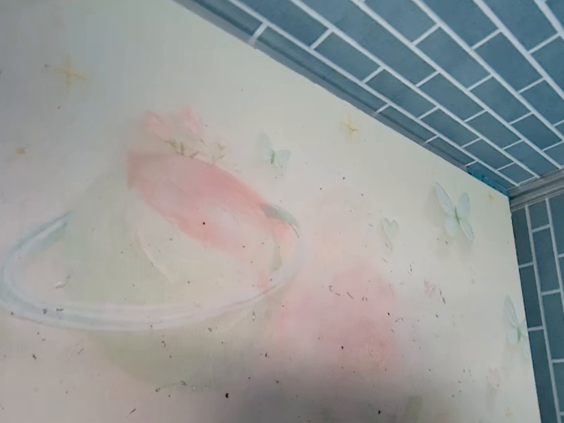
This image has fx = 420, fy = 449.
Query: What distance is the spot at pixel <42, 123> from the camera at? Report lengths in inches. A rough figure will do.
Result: 13 inches
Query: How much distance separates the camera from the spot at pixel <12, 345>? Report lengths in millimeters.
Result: 274 millimeters
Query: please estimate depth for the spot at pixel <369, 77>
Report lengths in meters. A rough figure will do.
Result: 0.60 meters
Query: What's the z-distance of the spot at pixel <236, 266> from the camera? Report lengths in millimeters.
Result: 397 millimeters
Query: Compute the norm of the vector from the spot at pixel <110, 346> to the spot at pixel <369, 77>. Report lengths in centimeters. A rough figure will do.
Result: 46 centimeters
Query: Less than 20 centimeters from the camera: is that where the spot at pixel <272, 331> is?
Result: No
